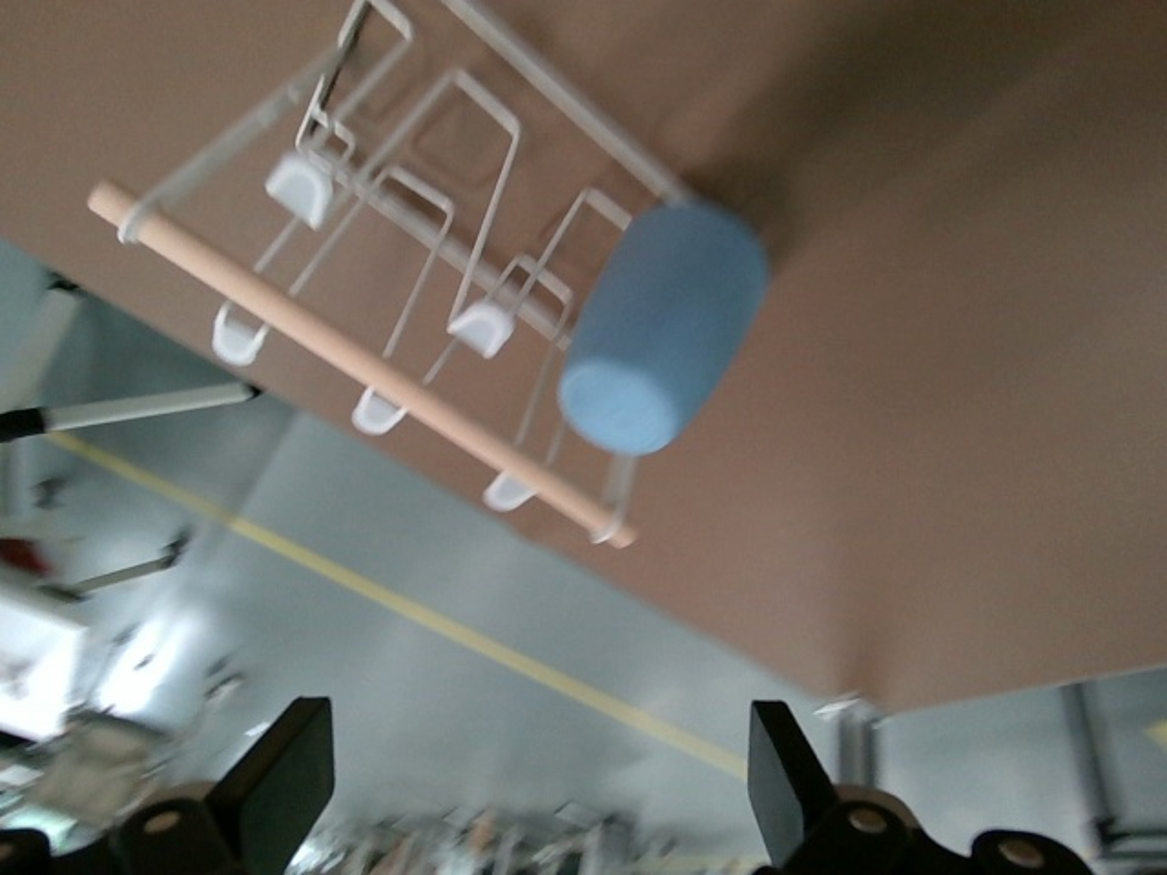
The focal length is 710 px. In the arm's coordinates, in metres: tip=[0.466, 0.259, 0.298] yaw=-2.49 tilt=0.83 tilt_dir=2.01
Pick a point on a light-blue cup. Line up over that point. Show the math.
Light-blue cup: pixel (659, 329)
Going straight down, the gripper lands at: (699, 110)
Offset right in the image ≈ 0.001 m
Offset up in the image ≈ -0.036 m
Image right, in the arm's axes = (cos(yaw), sin(yaw)) = (cos(-2.49), sin(-2.49)) = (-0.795, -0.606)
Image up, in the arm's axes = (-sin(yaw), cos(yaw)) = (0.606, -0.795)
Move = offset right * image right + offset up * image up = 0.001 * (-0.795, -0.606) + (-0.036) * (0.606, -0.795) = (-0.023, 0.028) m
Target = tip + move = (0.466, 0.259) + (-0.023, 0.028) = (0.443, 0.287) m
Distance to move = sqrt((-0.023)^2 + 0.028^2) = 0.036 m
Lined up before the move (within 0.02 m)? 0.036 >= 0.02, so no
